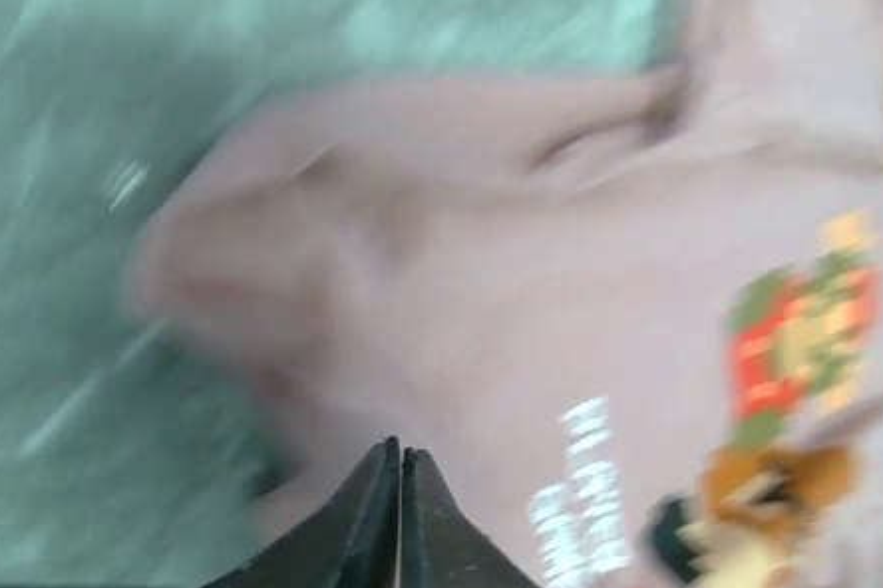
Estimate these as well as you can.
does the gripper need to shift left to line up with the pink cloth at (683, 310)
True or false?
False.

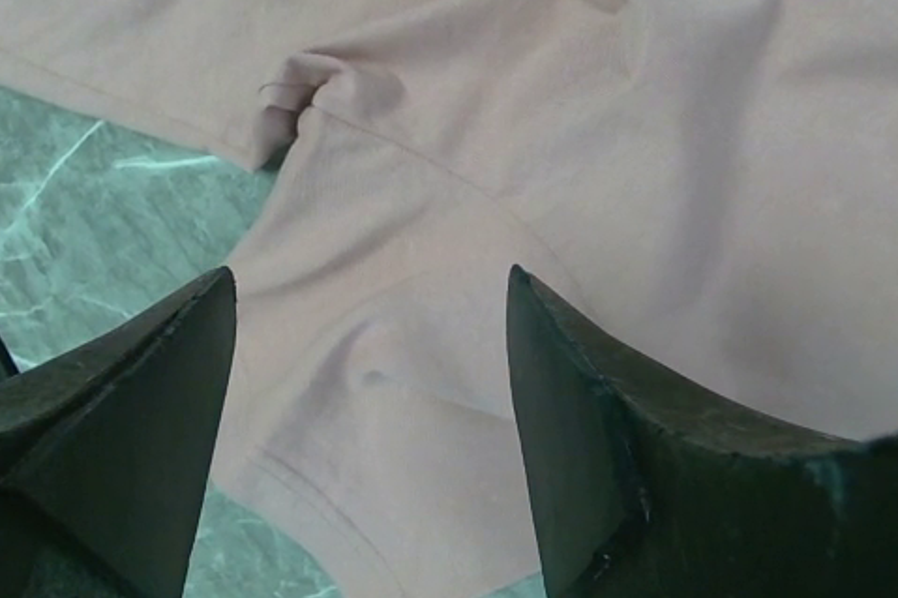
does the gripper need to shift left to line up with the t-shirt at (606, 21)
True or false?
False.

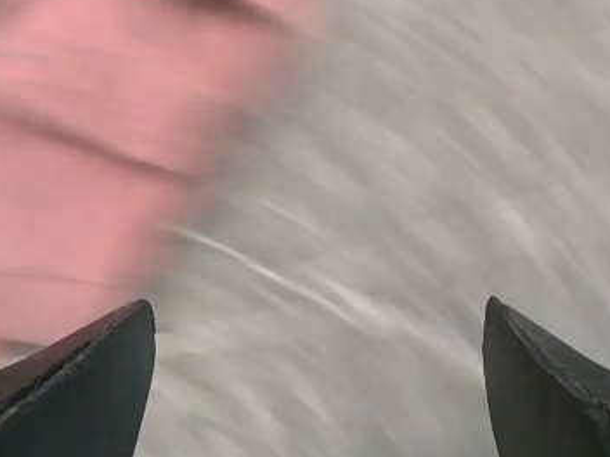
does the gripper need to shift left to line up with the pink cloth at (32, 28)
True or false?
True.

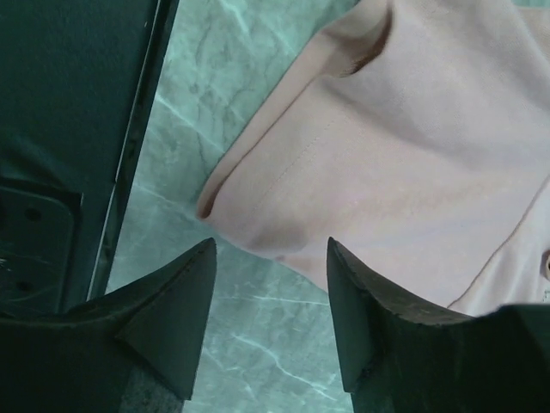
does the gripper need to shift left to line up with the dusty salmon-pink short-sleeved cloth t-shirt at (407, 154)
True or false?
False.

